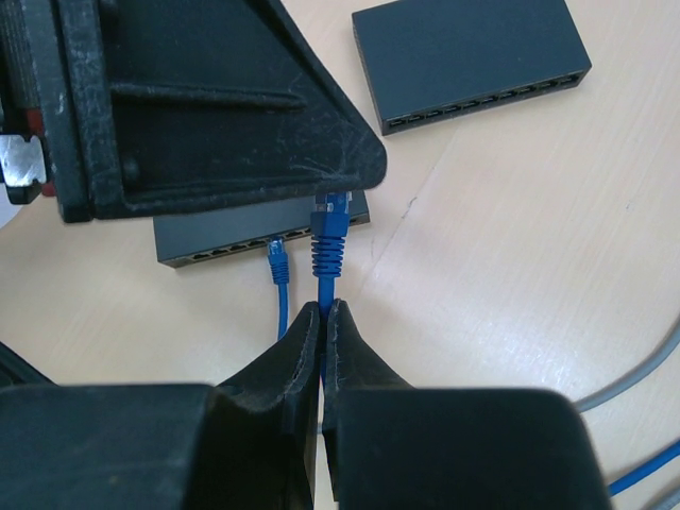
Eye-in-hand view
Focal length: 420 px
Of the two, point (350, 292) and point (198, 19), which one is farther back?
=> Point (350, 292)
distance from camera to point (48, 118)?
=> 0.071 m
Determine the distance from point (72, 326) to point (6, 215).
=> 0.113 m
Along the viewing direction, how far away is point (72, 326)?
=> 0.323 m
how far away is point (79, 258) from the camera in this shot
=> 0.336 m
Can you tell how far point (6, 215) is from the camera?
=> 0.342 m
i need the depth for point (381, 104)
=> 0.311 m
